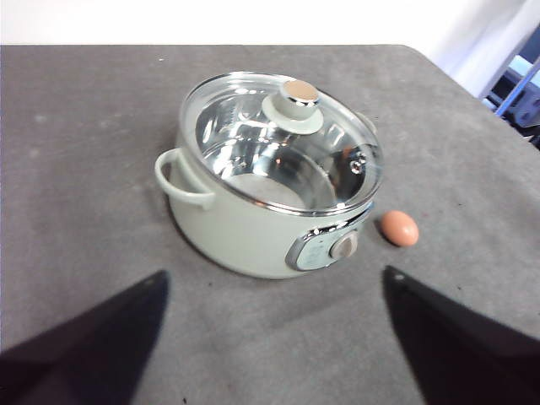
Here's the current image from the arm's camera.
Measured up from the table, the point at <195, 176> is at 12.1 centimetres.
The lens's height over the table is 39.2 centimetres.
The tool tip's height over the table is 28.5 centimetres.
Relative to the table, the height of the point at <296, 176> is 4.1 centimetres.
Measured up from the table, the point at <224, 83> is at 13.9 centimetres.
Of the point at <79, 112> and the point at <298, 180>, the point at <79, 112> is lower.
